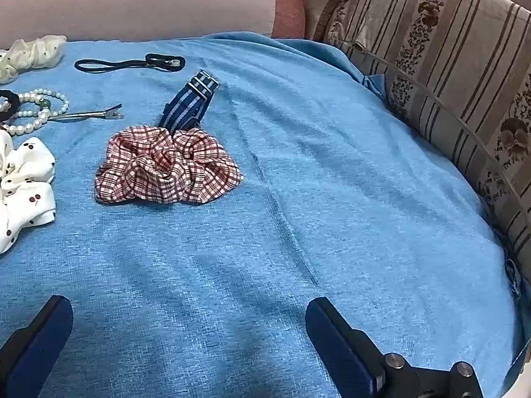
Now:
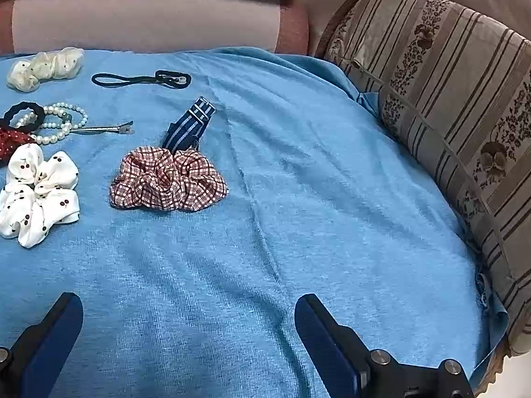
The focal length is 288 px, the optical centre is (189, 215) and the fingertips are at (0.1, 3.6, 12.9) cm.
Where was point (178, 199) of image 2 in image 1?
[182, 188]
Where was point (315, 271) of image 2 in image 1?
[355, 269]
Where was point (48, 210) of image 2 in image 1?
[14, 208]
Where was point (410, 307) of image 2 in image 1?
[455, 303]
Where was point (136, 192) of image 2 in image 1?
[128, 181]
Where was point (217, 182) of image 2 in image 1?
[229, 165]
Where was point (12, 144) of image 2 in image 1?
out of view
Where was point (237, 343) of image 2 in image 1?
[274, 373]
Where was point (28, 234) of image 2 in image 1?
out of view
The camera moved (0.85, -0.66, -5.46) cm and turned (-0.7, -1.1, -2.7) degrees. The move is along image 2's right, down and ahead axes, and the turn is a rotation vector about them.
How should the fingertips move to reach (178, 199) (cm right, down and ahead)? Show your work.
Same point in image 1: (182, 188)
Lens distortion: small
With the camera's turn undone = (182, 188) rotated by (0.7, 1.1, 2.7) degrees = (189, 184)
Disparity in y = 184 - 199 = -15 px
Pixels from centre = 184 - 215 = -31 px
Depth = (focal length * move down - pixels from centre * move ahead) / disparity = (288 * (-0.66) - (-31) * (-5.46)) / (-15) = (-190.08 - 169.26) / (-15) = -359.34 / (-15) = 24.0 cm
Right of the camera = (x - centre x) * depth / focal length = (178 - 189) * 24.0 / 288 = -0.9 cm
Down from the camera = (y - centre y) * depth / focal length = (199 - 215) * 24.0 / 288 = -1.3 cm
From the fingertips = (right, down, depth) - fingertips = (-0.9, -1.3, 24.0) - (0.1, 3.6, 12.9) = (-1.0, -4.9, 11.1) cm
Between the fingers? no
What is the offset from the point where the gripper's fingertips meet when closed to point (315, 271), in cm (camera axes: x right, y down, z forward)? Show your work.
Same point in image 1: (355, 269)
Lens distortion: too large to triangulate
Depth ~ 22.3 cm
Right of the camera ~ 10.6 cm
Down from the camera ~ 4.7 cm
From the fingertips = (right, down, depth) - fingertips = (10.6, 4.7, 22.3) - (0.1, 3.6, 12.9) = (10.5, 1.1, 9.4) cm
Between the fingers? no
